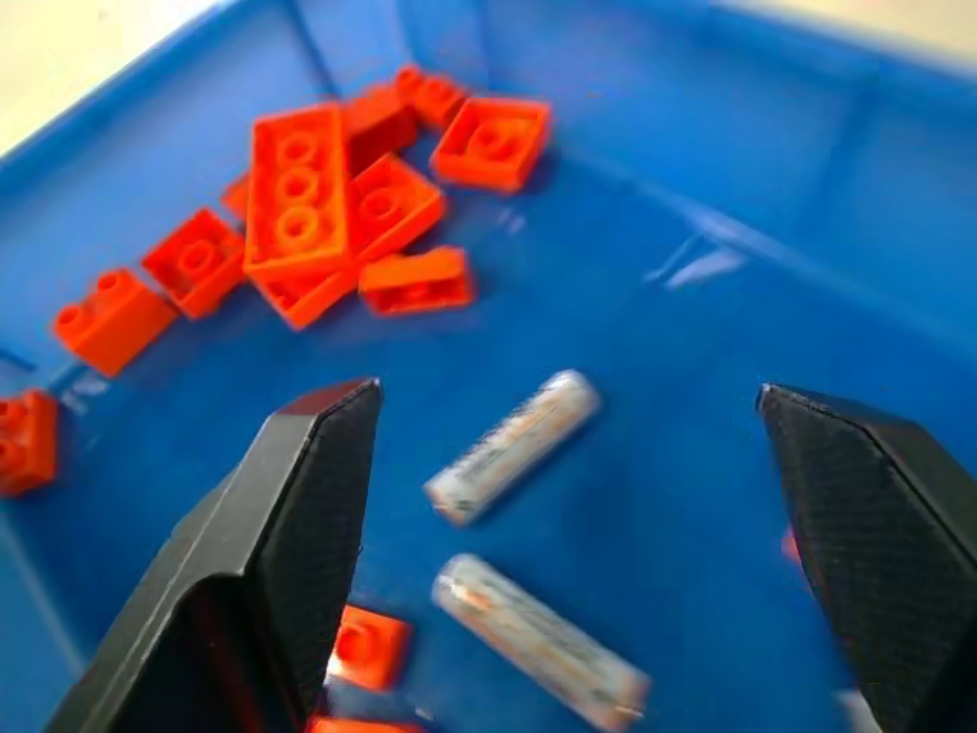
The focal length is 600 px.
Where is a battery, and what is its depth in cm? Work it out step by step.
Pixel: (591, 680)
Edge pixels: (522, 670), (559, 617)
Span in the image = sqrt((559 - 522)^2 + (670 - 617)^2) = 65 px
True span: about 1.3 cm
Distance from the camera = focal length * true span / span in the image = 600 * 1.3 / 65 = 12.0 cm
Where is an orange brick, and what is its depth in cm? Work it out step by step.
Pixel: (116, 321)
Edge pixels: (76, 354), (147, 288)
Span in the image = sqrt((147 - 76)^2 + (354 - 288)^2) = 97 px
True span: about 2.9 cm
Distance from the camera = focal length * true span / span in the image = 600 * 2.9 / 97 = 17.9 cm
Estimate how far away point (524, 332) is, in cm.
17.4
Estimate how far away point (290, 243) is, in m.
0.17
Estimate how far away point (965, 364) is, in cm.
14.2
